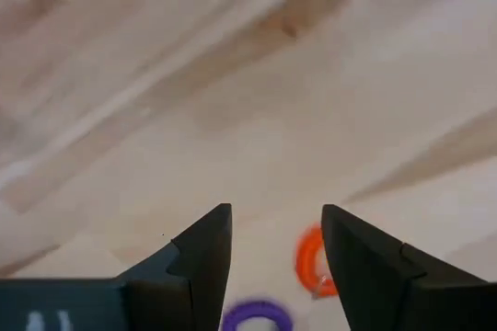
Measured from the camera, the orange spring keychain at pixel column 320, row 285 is 218 mm away.
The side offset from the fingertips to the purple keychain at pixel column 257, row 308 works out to 9 mm left.
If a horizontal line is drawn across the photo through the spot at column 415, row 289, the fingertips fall above it.
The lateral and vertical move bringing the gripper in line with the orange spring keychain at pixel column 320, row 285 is 38 mm right and 100 mm down.
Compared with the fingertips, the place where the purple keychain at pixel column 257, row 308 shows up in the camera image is lower.
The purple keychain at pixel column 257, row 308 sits 224 mm from the camera.
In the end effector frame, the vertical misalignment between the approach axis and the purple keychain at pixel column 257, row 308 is 121 mm down.
